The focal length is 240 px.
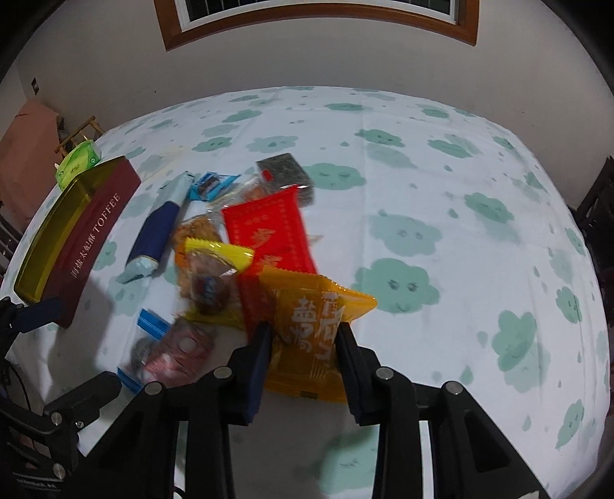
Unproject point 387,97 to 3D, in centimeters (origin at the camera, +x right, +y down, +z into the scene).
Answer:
(17.0, -33.9, 36.5)

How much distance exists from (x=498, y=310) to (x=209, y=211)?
0.276 meters

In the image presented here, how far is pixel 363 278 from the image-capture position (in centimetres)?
16.6

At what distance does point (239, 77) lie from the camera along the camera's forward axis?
875 millimetres

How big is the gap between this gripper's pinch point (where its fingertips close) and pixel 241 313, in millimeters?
43

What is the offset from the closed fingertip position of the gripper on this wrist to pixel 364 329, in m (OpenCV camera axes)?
(0.039, 0.005, 0.017)

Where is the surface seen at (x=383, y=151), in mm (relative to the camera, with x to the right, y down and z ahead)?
(97, -138, 249)

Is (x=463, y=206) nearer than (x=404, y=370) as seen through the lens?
No

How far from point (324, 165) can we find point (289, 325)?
192 mm

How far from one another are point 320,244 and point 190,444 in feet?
0.526

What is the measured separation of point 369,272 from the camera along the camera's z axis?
0.168 metres

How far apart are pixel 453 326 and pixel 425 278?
0.042 metres

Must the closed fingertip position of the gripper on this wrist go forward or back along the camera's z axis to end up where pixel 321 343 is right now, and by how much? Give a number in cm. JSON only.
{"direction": "back", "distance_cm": 2.8}

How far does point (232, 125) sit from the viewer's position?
1.054 ft

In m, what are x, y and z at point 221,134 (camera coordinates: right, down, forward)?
(-0.123, -0.200, 0.307)

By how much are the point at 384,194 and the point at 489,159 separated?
233 millimetres

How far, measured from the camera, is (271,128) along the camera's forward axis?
0.980ft

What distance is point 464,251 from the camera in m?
0.171

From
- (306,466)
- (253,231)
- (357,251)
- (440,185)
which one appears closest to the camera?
(306,466)

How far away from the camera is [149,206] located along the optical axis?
234mm

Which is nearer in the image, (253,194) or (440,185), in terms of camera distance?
(253,194)

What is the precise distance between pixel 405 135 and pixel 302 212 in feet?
0.690

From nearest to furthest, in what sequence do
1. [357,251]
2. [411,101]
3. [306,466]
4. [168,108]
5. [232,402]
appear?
1. [232,402]
2. [306,466]
3. [357,251]
4. [411,101]
5. [168,108]

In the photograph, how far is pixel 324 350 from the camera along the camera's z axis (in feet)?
0.334

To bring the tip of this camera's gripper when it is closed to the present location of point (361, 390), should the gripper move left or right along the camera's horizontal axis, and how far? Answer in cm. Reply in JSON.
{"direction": "right", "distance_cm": 1.9}

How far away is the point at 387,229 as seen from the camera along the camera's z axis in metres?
0.187

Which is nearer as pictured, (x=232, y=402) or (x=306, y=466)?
(x=232, y=402)
